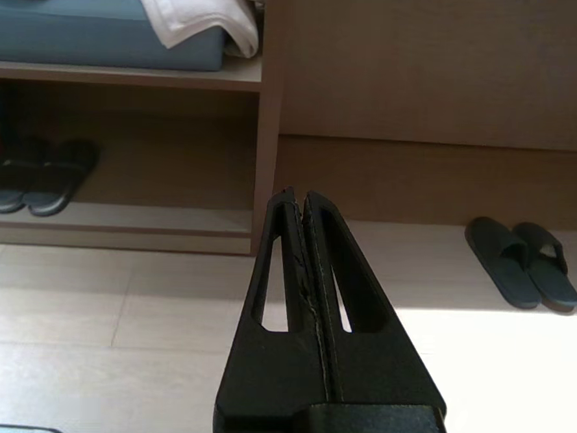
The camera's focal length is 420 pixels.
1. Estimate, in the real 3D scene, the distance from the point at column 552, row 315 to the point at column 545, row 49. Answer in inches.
Approximately 29.4 inches.
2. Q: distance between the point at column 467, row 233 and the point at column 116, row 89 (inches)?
Approximately 41.6 inches.
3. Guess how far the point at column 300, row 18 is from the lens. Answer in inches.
Approximately 43.6 inches.
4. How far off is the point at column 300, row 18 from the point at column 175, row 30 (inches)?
Approximately 22.0 inches.
